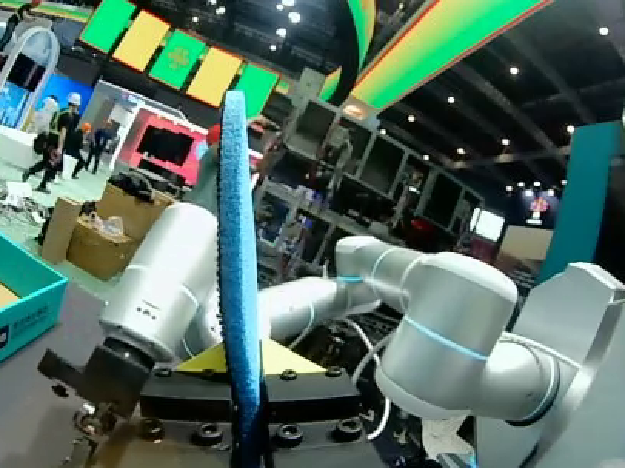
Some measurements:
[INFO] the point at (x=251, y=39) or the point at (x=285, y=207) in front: The point at (x=285, y=207)
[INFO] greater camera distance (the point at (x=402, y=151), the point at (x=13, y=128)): The point at (x=13, y=128)
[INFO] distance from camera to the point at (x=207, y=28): 6.25 metres
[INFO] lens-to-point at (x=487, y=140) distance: 6.94 metres
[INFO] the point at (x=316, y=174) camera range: 2.40 metres
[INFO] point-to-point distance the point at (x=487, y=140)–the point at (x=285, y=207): 6.62 metres
